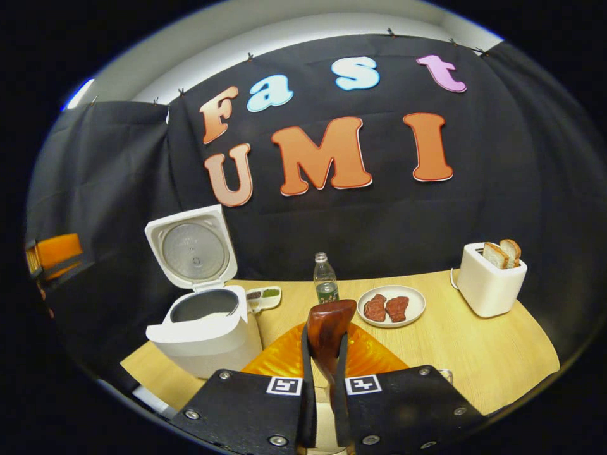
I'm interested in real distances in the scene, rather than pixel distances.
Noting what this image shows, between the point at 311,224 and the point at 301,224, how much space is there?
0.040 metres

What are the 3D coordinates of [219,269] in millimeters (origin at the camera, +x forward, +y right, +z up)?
(517, -236, -131)

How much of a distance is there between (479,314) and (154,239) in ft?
2.859

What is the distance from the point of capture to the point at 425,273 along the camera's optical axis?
2.128 feet

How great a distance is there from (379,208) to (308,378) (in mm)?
709

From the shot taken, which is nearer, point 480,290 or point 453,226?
point 480,290

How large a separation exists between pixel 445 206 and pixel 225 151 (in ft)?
3.225

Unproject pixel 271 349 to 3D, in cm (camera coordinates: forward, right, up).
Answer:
(9.4, -2.0, -7.8)

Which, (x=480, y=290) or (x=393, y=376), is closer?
(x=393, y=376)

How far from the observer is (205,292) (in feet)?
1.645

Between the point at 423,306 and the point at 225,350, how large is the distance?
497 mm

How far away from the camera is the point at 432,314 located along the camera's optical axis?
0.419 m

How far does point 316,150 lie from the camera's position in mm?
713

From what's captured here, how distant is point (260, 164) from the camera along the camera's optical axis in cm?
80.4

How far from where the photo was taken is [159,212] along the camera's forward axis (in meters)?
0.924

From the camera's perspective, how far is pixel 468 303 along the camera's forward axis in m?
0.396

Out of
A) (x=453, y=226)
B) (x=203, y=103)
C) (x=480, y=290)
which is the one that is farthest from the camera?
(x=203, y=103)

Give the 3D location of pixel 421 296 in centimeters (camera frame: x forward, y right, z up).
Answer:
(48.9, 34.5, -23.1)

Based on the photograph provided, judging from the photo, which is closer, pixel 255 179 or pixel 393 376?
pixel 393 376

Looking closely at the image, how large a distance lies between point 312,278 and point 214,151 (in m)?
0.840

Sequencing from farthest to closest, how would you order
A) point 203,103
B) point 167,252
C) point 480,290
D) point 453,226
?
point 203,103, point 453,226, point 167,252, point 480,290

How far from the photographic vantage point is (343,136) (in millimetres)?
666

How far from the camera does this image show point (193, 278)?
0.501m
